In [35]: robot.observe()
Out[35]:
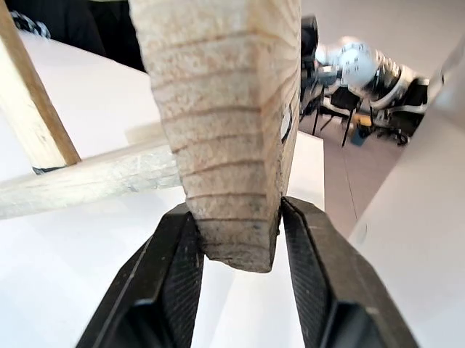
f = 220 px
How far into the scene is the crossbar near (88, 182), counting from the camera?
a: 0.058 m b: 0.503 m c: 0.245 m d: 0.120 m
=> d
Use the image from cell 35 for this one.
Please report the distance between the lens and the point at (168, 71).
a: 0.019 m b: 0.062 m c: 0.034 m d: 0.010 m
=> b
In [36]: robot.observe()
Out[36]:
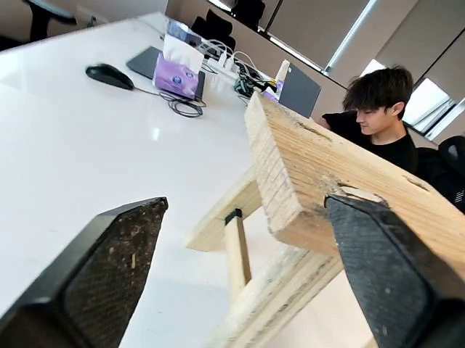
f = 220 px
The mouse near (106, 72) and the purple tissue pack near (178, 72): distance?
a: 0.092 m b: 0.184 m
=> b
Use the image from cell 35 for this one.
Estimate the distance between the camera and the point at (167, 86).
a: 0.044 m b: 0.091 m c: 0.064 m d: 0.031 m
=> c
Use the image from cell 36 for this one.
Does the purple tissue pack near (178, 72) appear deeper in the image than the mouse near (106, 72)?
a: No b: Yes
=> b
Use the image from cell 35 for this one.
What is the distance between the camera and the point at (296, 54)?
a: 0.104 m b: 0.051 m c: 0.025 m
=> a
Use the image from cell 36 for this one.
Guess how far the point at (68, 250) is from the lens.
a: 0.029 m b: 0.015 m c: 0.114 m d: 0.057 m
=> d
